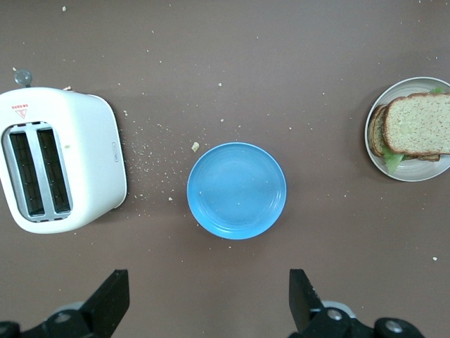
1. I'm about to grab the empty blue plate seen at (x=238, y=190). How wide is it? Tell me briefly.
Close to 19.8 centimetres.
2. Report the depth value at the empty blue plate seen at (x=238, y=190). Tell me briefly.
It's roughly 55.9 centimetres from the lens.
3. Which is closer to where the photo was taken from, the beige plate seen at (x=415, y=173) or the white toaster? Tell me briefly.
That would be the white toaster.
